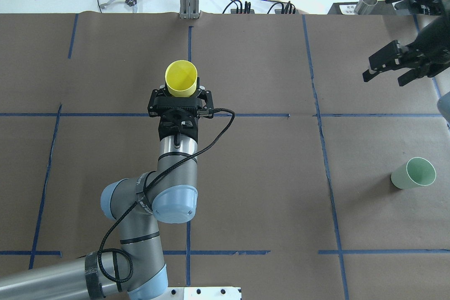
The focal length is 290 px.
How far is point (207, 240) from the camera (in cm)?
76.6
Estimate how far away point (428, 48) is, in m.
0.497
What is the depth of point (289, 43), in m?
0.992
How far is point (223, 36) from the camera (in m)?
1.006
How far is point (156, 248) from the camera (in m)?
0.539
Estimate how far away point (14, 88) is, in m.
0.929
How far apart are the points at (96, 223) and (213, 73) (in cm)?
57.4
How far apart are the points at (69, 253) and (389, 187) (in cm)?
89.0
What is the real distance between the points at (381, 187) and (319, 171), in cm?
17.5
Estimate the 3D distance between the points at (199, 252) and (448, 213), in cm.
68.9
